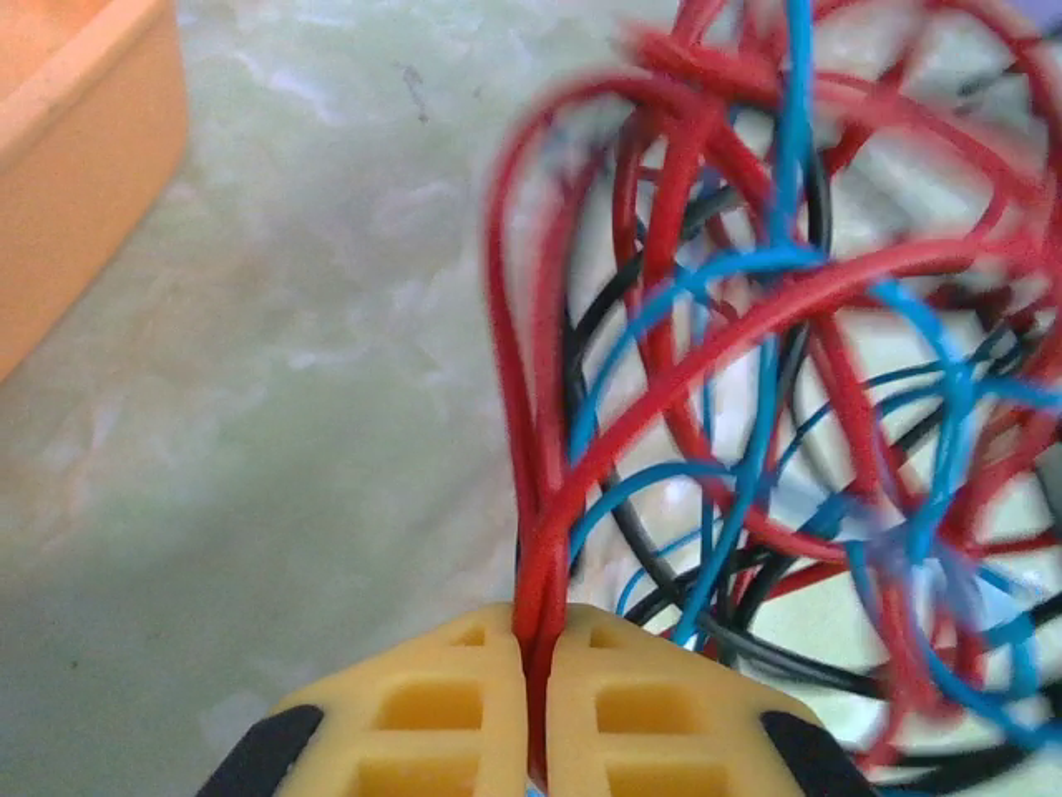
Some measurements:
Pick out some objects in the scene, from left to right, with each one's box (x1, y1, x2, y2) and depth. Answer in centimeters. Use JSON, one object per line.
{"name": "orange plastic container", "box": [0, 0, 188, 380], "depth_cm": 12.5}
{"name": "blue cable", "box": [768, 0, 813, 246], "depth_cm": 7.4}
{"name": "black cable", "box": [785, 390, 838, 491], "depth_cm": 20.5}

